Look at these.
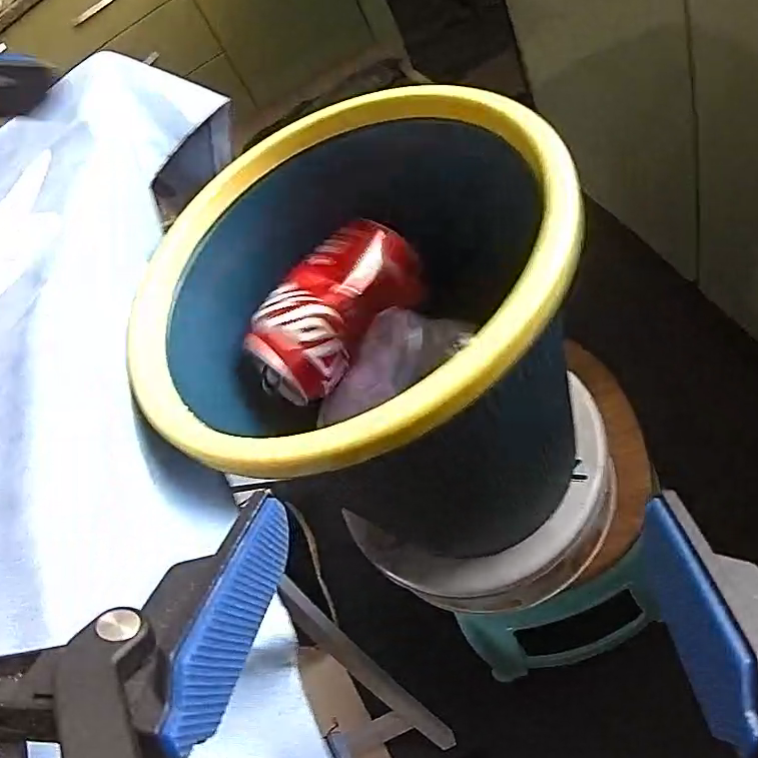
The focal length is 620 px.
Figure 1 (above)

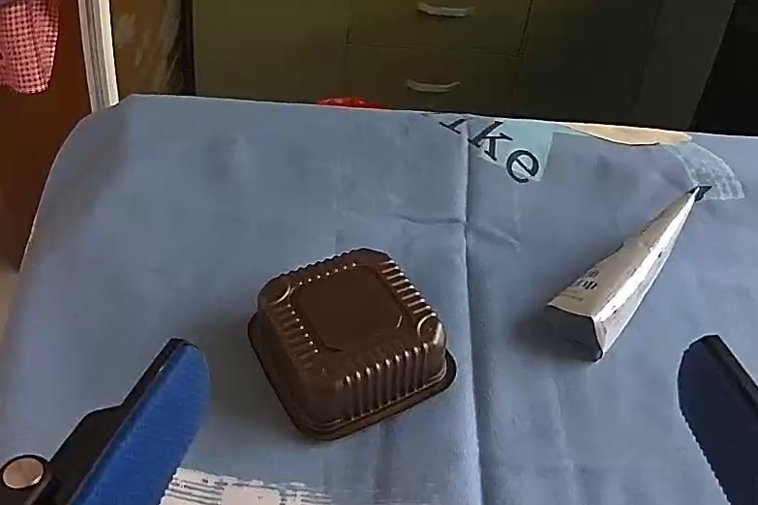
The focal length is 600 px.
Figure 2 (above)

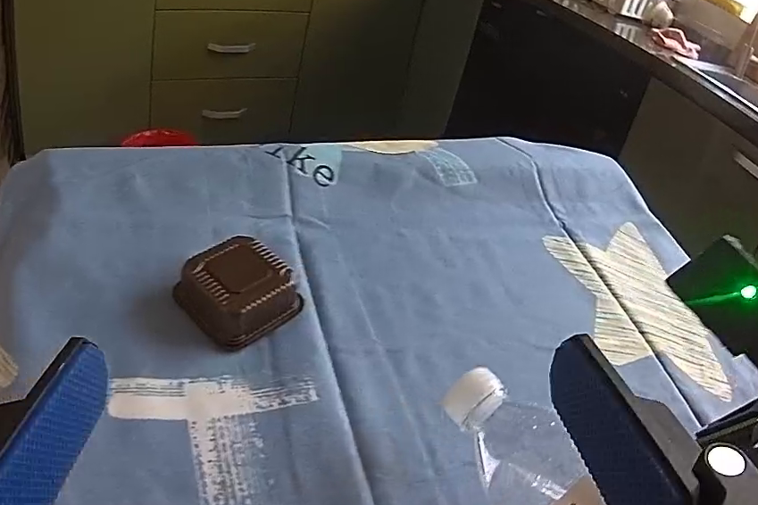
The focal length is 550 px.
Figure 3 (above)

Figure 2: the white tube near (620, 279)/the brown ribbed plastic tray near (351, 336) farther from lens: white tube
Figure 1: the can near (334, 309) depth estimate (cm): 34.3
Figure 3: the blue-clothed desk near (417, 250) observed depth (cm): 44.0
